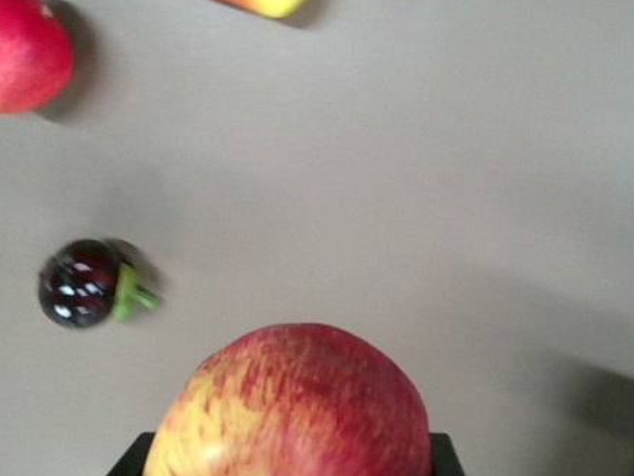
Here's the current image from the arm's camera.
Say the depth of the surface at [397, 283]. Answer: About 36.5 cm.
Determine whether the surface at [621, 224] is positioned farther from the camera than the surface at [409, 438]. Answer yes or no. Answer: Yes.
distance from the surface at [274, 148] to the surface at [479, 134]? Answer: About 12.6 cm.
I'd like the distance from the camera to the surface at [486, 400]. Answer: About 37.0 cm.
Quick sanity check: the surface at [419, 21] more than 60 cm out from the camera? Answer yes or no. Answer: No.
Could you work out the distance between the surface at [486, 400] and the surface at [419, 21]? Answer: About 24.2 cm.
